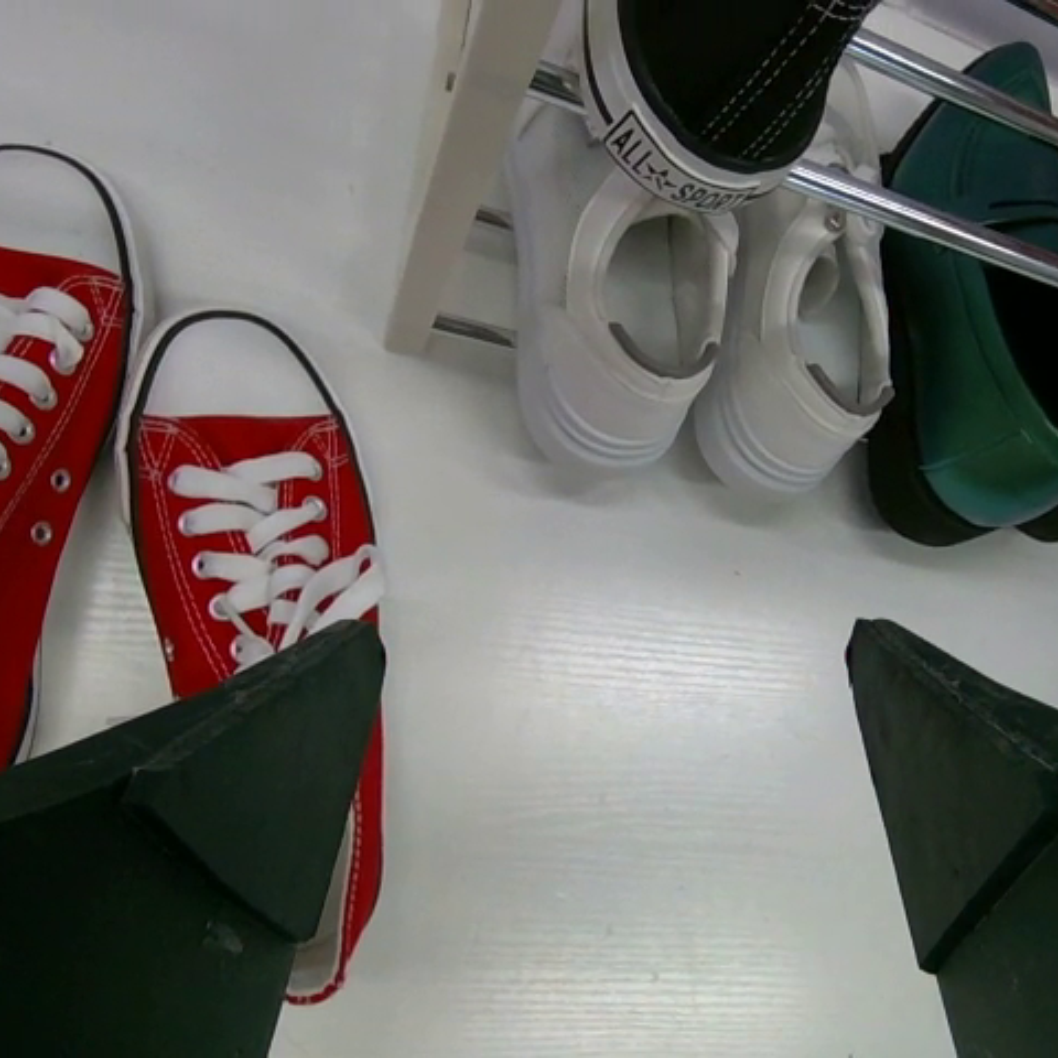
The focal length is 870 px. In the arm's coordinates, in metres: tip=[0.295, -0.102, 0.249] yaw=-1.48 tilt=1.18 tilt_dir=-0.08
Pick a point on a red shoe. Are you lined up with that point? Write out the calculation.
Red shoe: at (36, 265)
Going straight down, the gripper lands at: (414, 712)
Offset right in the picture ≈ -0.148 m
Offset up in the picture ≈ 0.149 m
Picture right, in the arm's axes = (cos(yaw), sin(yaw)) = (cos(-1.48), sin(-1.48)) = (0.091, -0.996)
Picture up, in the arm's axes = (-sin(yaw), cos(yaw)) = (0.996, 0.091)
Move = offset right * picture right + offset up * picture up = -0.148 * (0.091, -0.996) + 0.149 * (0.996, 0.091) = (0.135, 0.161) m
New position = tip + move = (0.295, -0.102) + (0.135, 0.161) = (0.430, 0.059) m
Length of the move = sqrt(0.135^2 + 0.161^2) = 0.210 m
Lined up (within 0.02 m)? 0.210 >= 0.02, so no
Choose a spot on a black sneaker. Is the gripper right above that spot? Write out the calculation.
Black sneaker: at (702, 89)
Going straight down, the gripper lands at: (414, 712)
Offset right in the picture ≈ 0.021 m
Offset up in the picture ≈ 0.124 m
Picture right, in the arm's axes = (cos(yaw), sin(yaw)) = (cos(-1.48), sin(-1.48)) = (0.091, -0.996)
Picture up, in the arm's axes = (-sin(yaw), cos(yaw)) = (0.996, 0.091)
Move = offset right * picture right + offset up * picture up = 0.021 * (0.091, -0.996) + 0.124 * (0.996, 0.091) = (0.125, -0.010) m
New position = tip + move = (0.295, -0.102) + (0.125, -0.010) = (0.420, -0.112) m
Length of the move = sqrt(0.125^2 + (-0.010)^2) = 0.125 m
Lined up (within 0.02 m)? 0.125 >= 0.02, so no
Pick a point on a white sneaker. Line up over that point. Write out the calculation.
White sneaker: at (801, 386)
Going straight down, the gripper lands at: (414, 712)
Offset right in the picture ≈ 0.130 m
Offset up in the picture ≈ 0.126 m
Picture right, in the arm's axes = (cos(yaw), sin(yaw)) = (cos(-1.48), sin(-1.48)) = (0.091, -0.996)
Picture up, in the arm's axes = (-sin(yaw), cos(yaw)) = (0.996, 0.091)
Move = offset right * picture right + offset up * picture up = 0.130 * (0.091, -0.996) + 0.126 * (0.996, 0.091) = (0.137, -0.118) m
New position = tip + move = (0.295, -0.102) + (0.137, -0.118) = (0.432, -0.220) m
Length of the move = sqrt(0.137^2 + (-0.118)^2) = 0.181 m
Lined up already (within 0.02 m)? 0.181 >= 0.02, so no
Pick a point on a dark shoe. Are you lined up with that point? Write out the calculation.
Dark shoe: at (997, 424)
Going straight down, the gripper lands at: (414, 712)
Offset right in the picture ≈ 0.226 m
Offset up in the picture ≈ 0.122 m
Picture right, in the arm's axes = (cos(yaw), sin(yaw)) = (cos(-1.48), sin(-1.48)) = (0.091, -0.996)
Picture up, in the arm's axes = (-sin(yaw), cos(yaw)) = (0.996, 0.091)
Move = offset right * picture right + offset up * picture up = 0.226 * (0.091, -0.996) + 0.122 * (0.996, 0.091) = (0.142, -0.214) m
New position = tip + move = (0.295, -0.102) + (0.142, -0.214) = (0.437, -0.316) m
Length of the move = sqrt(0.142^2 + (-0.214)^2) = 0.257 m
Lined up (within 0.02 m)? 0.257 >= 0.02, so no
